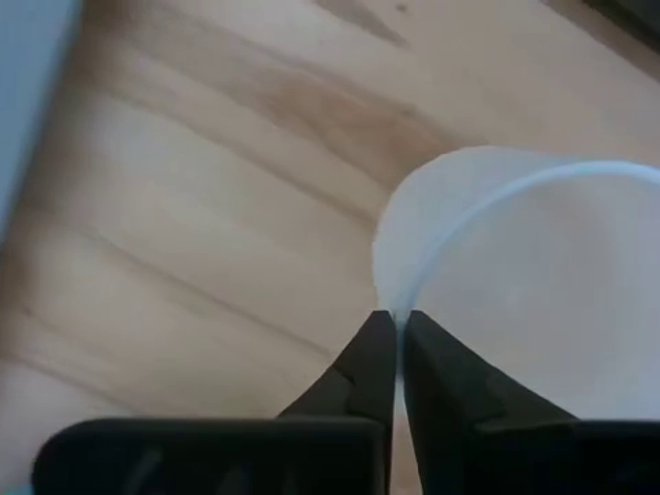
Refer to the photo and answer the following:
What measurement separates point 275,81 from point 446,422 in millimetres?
128

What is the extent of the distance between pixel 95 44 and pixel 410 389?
151 millimetres

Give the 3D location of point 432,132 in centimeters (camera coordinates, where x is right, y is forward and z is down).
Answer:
(3.7, 15.8, -4.1)

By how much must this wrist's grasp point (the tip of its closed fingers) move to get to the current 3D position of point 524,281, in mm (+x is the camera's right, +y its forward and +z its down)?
(54, 48, -7)

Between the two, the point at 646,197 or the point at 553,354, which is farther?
the point at 553,354

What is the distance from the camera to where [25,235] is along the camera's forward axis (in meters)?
0.173

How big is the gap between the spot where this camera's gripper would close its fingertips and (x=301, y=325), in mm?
78

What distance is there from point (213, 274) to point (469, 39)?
0.126 m

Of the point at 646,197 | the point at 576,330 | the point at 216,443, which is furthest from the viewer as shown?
the point at 576,330

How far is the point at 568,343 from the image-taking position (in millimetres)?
144

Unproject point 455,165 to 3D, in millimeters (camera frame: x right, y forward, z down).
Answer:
(45, 158, -29)

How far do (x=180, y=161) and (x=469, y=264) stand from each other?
11.1cm

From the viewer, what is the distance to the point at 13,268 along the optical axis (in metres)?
0.177

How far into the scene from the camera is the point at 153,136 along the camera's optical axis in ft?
0.531

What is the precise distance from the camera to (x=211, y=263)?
175mm

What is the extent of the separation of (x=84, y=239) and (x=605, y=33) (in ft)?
0.661

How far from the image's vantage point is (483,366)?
0.074 m

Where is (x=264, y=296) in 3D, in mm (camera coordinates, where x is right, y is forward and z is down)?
(-26, 178, 19)

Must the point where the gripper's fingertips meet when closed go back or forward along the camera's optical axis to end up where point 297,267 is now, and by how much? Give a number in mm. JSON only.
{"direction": "forward", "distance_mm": 66}

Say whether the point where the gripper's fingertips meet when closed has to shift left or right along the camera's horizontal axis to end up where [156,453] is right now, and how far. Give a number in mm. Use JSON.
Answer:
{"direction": "left", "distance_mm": 30}

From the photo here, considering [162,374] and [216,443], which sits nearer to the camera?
[216,443]

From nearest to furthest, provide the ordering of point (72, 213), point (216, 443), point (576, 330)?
point (216, 443), point (576, 330), point (72, 213)

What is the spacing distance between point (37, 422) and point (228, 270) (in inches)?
4.39

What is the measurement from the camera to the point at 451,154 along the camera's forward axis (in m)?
0.160

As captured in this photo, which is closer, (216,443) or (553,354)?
(216,443)

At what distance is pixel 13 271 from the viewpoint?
17.7cm

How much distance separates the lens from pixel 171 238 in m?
0.172
